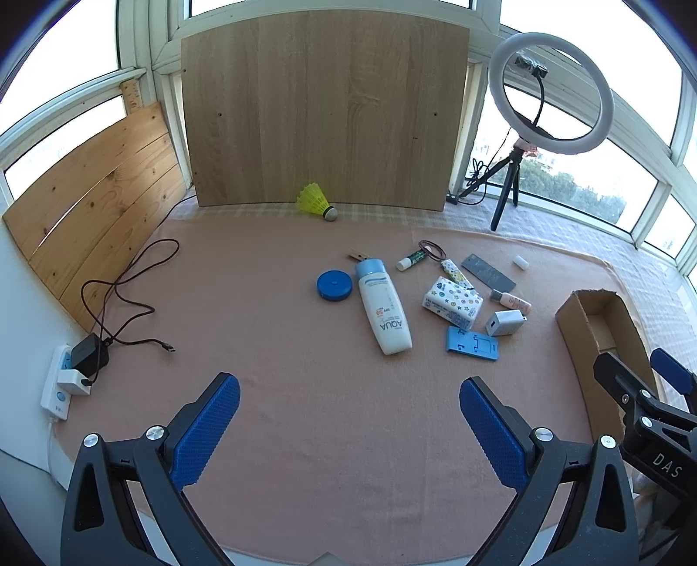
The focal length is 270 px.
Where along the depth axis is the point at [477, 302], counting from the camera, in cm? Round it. 34
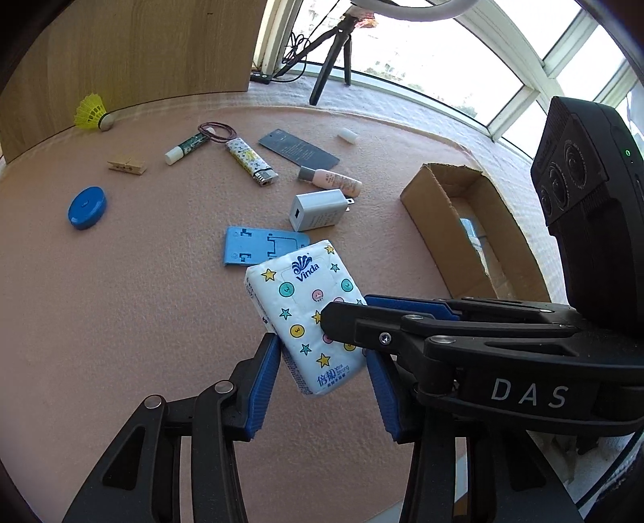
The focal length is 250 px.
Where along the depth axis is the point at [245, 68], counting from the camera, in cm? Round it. 29
